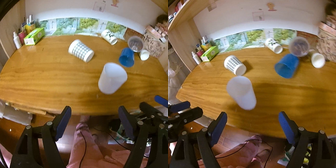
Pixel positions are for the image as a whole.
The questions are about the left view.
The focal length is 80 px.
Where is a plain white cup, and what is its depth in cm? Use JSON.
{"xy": [112, 78], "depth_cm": 18.2}
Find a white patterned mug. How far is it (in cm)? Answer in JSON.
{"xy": [108, 37], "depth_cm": 37.6}
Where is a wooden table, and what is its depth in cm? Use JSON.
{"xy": [42, 77], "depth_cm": 24.2}
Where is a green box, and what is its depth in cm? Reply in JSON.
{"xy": [34, 36], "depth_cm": 28.1}
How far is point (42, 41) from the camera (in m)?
0.342
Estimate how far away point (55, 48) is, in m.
0.324
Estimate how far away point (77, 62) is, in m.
0.299
